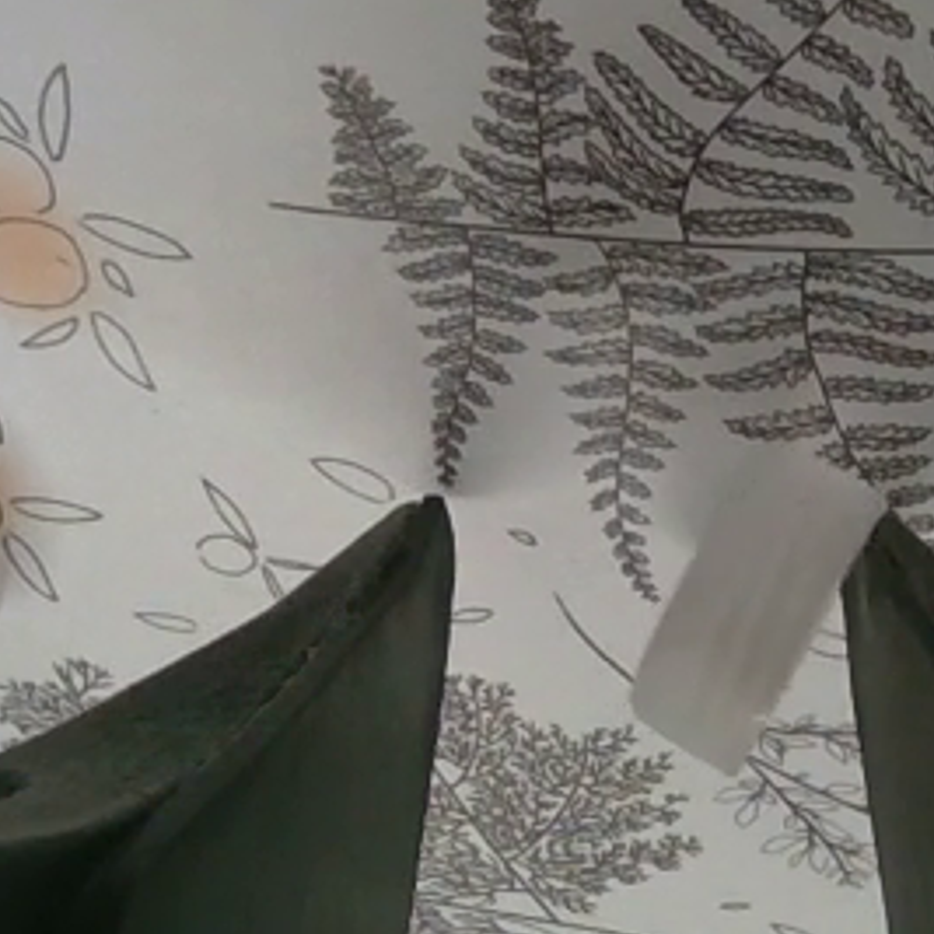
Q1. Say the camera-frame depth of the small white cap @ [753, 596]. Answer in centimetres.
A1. It's about 15.0 centimetres away.

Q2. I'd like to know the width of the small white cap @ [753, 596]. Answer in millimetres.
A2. 16 millimetres or so.

